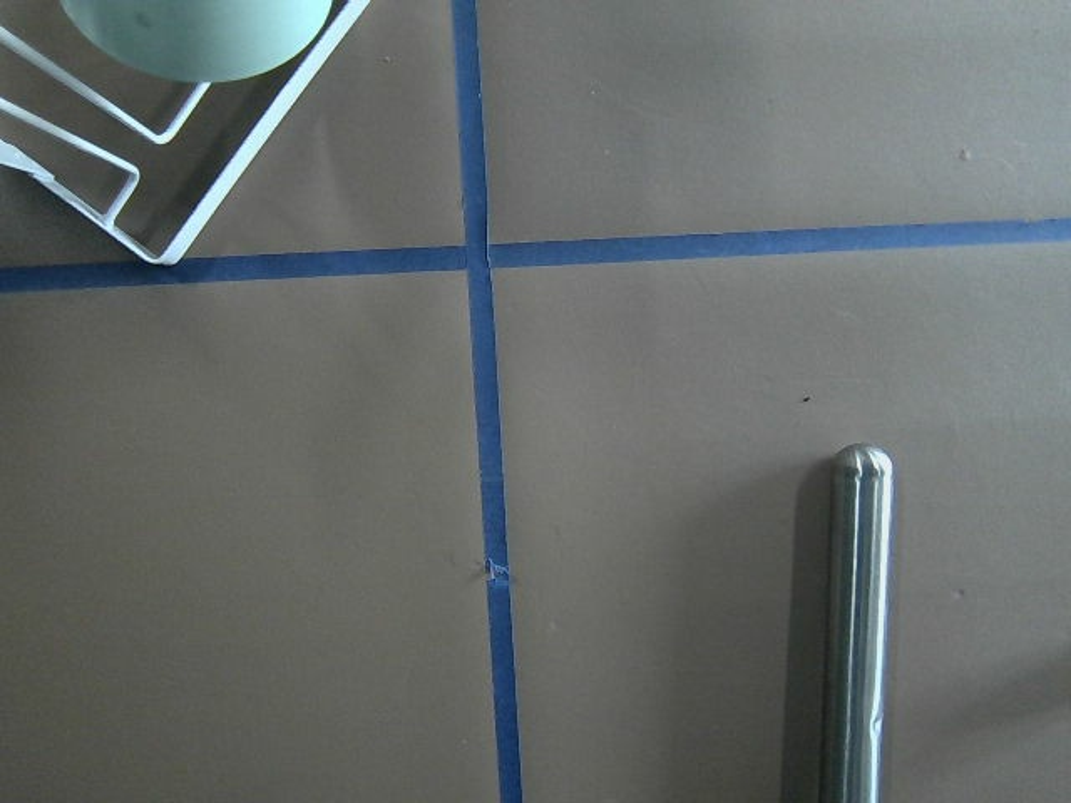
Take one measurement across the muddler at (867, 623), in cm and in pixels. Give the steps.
Actual span ≈ 2.5 cm
Edge pixels: (829, 622), (889, 625)
Span in the image = √((889 - 829)² + (625 - 622)²) = 60 px
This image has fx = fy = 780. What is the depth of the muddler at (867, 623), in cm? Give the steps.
Depth = focal length · actual span / span in the image = 780 · 2.5 / 60 = 32.5 cm
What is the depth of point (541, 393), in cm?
32.6
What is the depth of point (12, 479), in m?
0.32
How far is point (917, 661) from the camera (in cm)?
35.1
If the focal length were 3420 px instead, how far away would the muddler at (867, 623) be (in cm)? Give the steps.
Depth = focal length · actual span / span in the image = 3420 · 2.5 / 60 = 142.5 cm
